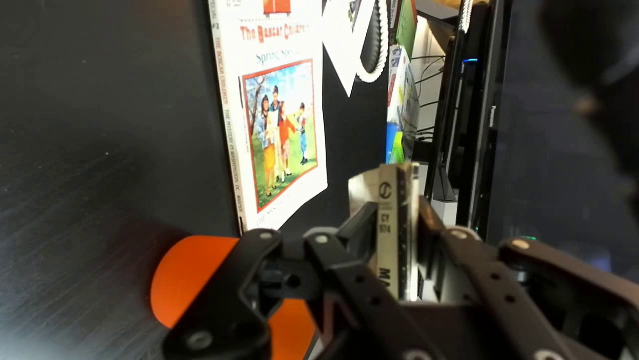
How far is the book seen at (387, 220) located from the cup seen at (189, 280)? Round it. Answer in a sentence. The direct distance between the book seen at (387, 220) and the cup seen at (189, 280) works out to 12 centimeters.
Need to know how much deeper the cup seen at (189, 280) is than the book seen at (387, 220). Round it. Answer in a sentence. Depth-wise, the cup seen at (189, 280) exceeds the book seen at (387, 220) by 6 centimeters.
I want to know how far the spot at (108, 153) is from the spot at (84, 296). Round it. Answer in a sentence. The spot at (108, 153) and the spot at (84, 296) are 7 centimeters apart.
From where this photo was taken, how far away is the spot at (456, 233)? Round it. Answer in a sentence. The range from the camera to the spot at (456, 233) is 13 centimeters.
